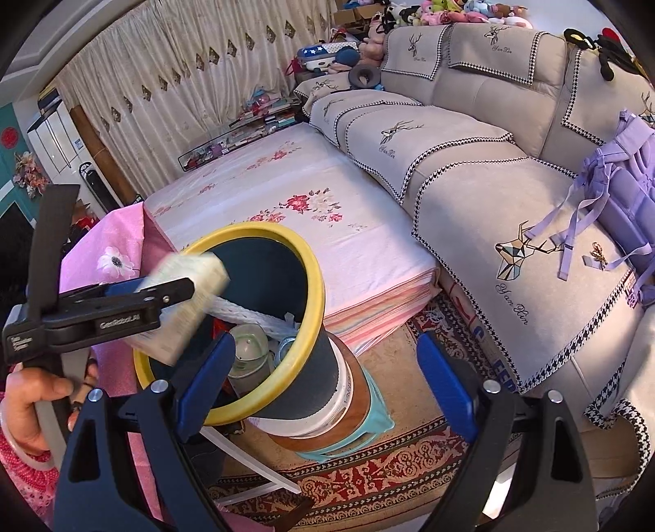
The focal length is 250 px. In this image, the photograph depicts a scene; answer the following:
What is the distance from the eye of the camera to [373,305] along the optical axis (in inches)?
30.50

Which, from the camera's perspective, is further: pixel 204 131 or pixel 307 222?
pixel 204 131

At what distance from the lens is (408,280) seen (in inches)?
30.00

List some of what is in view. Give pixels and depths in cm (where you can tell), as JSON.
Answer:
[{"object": "bin", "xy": [315, 286], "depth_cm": 21.4}, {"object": "purple bag", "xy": [622, 180]}, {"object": "clear jar", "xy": [249, 352]}, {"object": "beige sofa", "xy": [470, 172], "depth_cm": 59.6}, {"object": "patterned rug", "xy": [389, 483]}, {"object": "white foam net", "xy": [254, 314]}]

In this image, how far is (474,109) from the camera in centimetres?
84.0

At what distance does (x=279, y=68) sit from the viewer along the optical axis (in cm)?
195.5

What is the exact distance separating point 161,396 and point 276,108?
256.4 centimetres

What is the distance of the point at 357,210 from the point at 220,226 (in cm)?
71.5

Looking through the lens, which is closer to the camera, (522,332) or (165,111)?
(522,332)

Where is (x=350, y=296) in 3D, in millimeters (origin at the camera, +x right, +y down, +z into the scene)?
(76, 87, 767)

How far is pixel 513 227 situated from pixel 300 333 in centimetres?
53.0

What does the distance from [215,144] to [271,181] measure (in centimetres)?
123.5

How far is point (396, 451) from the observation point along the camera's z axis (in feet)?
1.965

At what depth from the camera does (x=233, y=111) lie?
2203mm

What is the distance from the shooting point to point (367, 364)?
809mm

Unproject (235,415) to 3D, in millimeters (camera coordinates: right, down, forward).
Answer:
(-67, 110, 157)

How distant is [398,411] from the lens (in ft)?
2.236

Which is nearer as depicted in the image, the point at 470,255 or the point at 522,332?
the point at 522,332
